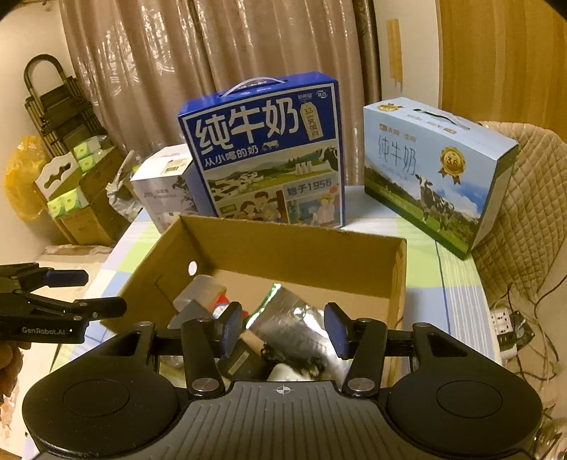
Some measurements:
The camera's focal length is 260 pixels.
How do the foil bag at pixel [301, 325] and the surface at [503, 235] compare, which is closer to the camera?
the foil bag at pixel [301, 325]
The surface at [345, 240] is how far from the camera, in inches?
around 12.5 in
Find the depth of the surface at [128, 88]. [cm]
around 122.5 cm
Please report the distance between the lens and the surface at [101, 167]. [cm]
around 101.5 cm
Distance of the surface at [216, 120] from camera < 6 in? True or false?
false
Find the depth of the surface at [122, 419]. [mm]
around 39 mm
